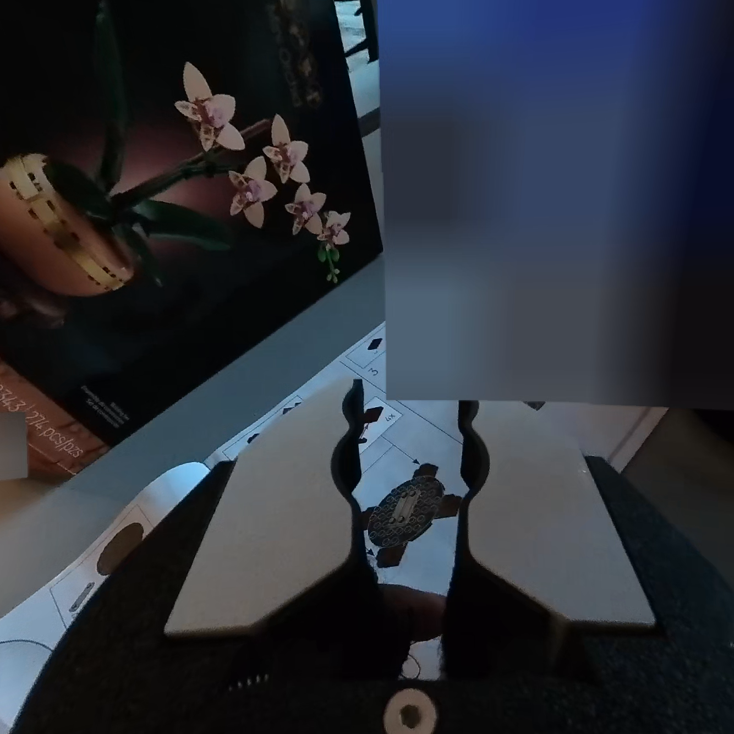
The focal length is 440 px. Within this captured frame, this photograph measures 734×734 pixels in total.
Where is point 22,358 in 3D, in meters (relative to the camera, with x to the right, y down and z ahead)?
(-0.163, -0.001, 0.233)

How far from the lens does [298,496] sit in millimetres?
84

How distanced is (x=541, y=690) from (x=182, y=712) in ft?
0.142

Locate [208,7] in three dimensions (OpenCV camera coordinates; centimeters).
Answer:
(-6.8, -15.8, 22.7)

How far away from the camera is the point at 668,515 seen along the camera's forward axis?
0.592 ft

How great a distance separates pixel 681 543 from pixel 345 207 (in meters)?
0.299

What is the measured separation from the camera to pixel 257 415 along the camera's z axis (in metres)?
0.276

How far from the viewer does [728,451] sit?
0.637ft

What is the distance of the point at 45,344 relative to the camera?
0.238m

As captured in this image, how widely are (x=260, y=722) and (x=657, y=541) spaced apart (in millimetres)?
65

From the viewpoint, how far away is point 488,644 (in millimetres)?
161

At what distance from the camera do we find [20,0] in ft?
0.622

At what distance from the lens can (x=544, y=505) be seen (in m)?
0.076

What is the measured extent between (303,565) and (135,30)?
0.780 feet

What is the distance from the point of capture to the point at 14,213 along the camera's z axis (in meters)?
0.211

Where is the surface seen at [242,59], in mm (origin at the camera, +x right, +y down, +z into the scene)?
(-58, -148, 244)
